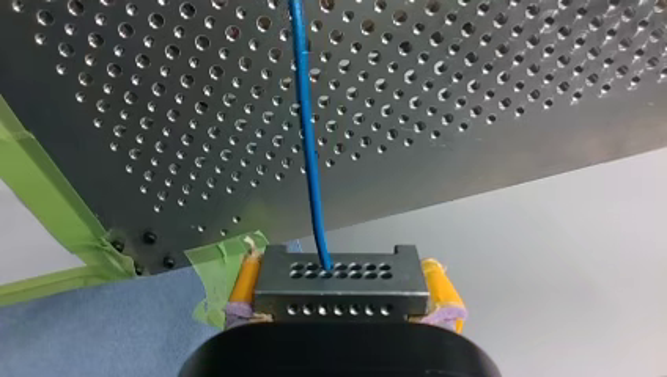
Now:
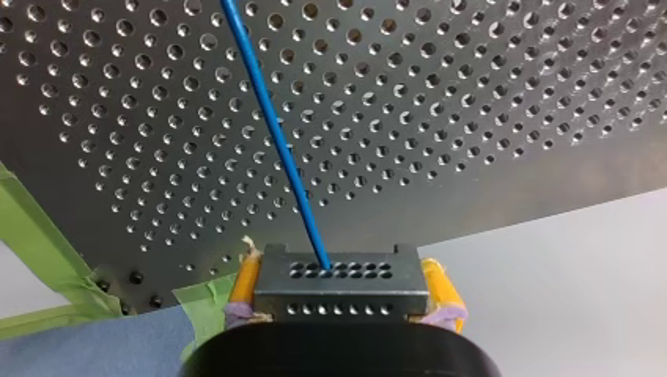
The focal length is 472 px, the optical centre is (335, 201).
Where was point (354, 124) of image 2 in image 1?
[360, 84]
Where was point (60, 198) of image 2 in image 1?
[76, 158]
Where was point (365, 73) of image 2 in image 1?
[371, 30]
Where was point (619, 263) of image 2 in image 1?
[616, 224]
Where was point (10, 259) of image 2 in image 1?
[27, 220]
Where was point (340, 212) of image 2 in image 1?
[346, 174]
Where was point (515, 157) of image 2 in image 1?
[516, 117]
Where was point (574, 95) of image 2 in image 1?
[574, 53]
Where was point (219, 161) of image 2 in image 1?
[229, 121]
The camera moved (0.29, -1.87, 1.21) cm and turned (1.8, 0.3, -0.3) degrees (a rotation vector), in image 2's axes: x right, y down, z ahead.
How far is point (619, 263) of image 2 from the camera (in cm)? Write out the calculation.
Same point in image 1: (616, 224)
Lens distortion: small
With the camera's turn undone = (616, 224) rotated by (-1.8, -0.3, 0.3) degrees = (613, 240)
Disparity in y = 240 - 263 = -23 px
Pixels from centre = 240 - 201 = 39 px
Depth = (focal length × move down - pixels from centre × move ahead) / disparity = (472 × (-1.87) - 39 × 1.21) / (-23) = (-882.64 - 47.19) / (-23) = -929.83 / (-23) = 40.4 cm
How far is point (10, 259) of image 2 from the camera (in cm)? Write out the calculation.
Same point in image 1: (27, 220)
Lens distortion: small
With the camera's turn undone = (27, 220) rotated by (-1.8, -0.3, 0.3) degrees = (23, 233)
Disparity in y = 233 - 259 = -26 px
Pixels from centre = 233 - 201 = 32 px
Depth = (focal length × move down - pixels from centre × move ahead) / disparity = (472 × (-1.87) - 32 × 1.21) / (-26) = (-882.64 - 38.72) / (-26) = -921.36 / (-26) = 35.4 cm
